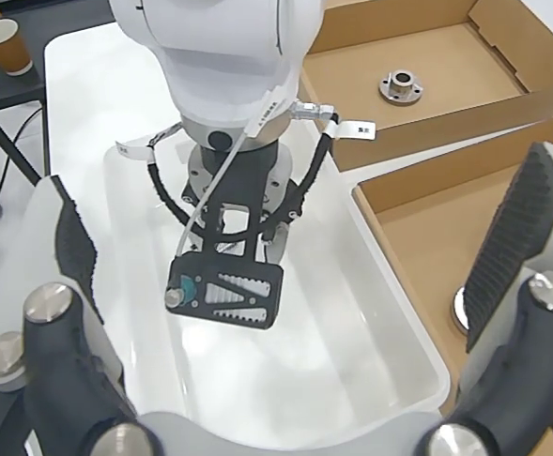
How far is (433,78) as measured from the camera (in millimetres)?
557

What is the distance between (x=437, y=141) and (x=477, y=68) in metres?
0.142

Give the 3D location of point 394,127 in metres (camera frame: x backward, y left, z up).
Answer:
(-0.482, -0.125, 0.106)

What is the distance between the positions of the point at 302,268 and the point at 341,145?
0.447 ft

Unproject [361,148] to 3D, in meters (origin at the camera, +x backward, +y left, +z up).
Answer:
(-0.497, -0.091, 0.084)

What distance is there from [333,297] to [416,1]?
427 millimetres

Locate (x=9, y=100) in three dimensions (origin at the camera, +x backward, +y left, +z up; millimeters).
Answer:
(-879, 523, 242)

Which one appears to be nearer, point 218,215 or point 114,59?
point 218,215

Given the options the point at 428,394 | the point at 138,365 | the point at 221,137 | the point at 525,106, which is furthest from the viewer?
the point at 525,106

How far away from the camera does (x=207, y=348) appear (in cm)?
42.5

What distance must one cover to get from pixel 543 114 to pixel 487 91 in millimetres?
72

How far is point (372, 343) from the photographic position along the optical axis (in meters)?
0.420

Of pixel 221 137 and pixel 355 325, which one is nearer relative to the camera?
pixel 221 137

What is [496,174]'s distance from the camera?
1.635 ft

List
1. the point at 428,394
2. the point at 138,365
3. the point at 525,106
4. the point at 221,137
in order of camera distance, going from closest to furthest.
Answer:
1. the point at 221,137
2. the point at 428,394
3. the point at 138,365
4. the point at 525,106

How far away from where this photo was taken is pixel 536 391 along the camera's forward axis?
7.0cm

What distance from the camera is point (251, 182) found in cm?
29.6

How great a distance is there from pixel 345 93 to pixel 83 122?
1.034 ft

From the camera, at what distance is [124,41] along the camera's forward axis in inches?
23.82

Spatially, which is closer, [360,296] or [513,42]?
[360,296]

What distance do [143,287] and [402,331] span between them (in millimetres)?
233

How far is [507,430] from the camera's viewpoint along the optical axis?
0.067 metres

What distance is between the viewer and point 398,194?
0.480 meters
